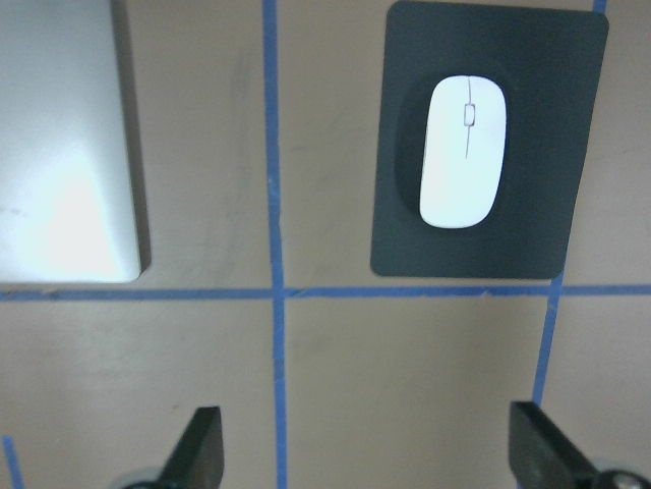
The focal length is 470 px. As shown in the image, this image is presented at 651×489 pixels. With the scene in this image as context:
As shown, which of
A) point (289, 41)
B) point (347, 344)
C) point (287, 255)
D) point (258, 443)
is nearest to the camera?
point (289, 41)

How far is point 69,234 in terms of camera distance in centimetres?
36.1

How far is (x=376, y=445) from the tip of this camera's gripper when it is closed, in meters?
0.317

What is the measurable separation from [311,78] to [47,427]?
37.9 cm

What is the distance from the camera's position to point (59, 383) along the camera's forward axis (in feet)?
1.337

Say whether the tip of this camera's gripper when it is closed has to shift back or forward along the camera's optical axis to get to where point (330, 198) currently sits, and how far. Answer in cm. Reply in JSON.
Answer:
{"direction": "forward", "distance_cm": 21.2}

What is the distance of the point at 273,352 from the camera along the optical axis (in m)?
0.410

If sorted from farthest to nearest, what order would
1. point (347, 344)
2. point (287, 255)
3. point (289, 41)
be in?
point (347, 344) > point (287, 255) > point (289, 41)

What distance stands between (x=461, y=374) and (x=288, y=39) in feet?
1.035

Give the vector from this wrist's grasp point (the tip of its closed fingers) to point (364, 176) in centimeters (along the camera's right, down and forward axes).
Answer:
(1.7, -11.0, 20.8)

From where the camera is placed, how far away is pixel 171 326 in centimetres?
39.7

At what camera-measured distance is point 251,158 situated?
35.9cm

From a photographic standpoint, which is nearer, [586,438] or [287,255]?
[287,255]

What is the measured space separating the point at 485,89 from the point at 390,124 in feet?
0.235

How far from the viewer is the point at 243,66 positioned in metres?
0.338

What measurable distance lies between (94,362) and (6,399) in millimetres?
88

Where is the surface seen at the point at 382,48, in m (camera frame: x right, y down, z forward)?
(0.040, -0.141, 0.341)

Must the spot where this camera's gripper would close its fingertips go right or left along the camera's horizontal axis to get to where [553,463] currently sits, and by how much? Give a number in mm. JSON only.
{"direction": "right", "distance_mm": 43}

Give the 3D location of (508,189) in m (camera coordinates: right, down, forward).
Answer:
(0.144, -0.043, 0.377)

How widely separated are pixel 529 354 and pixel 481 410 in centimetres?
6.9

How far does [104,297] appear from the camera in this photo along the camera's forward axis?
38.6 centimetres

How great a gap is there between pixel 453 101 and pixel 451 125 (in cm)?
1.7

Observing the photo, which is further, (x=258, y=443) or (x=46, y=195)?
(x=258, y=443)

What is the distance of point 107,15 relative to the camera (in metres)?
0.317

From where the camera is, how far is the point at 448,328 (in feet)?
1.354

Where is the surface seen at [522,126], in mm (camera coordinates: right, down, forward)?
(149, -90, 363)

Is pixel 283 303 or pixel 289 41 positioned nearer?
pixel 289 41
